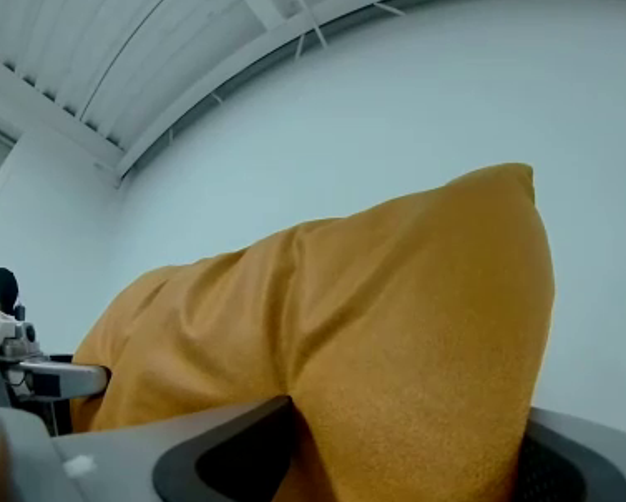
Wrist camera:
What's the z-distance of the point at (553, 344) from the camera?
Estimated at 8.7 inches.
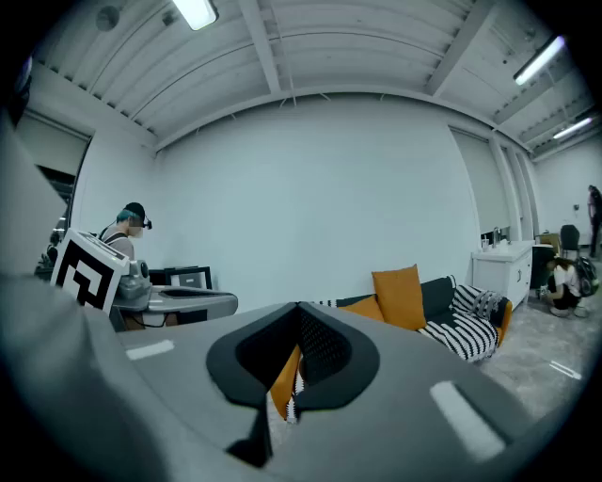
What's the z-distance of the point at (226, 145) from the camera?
Estimated at 52.6 inches.
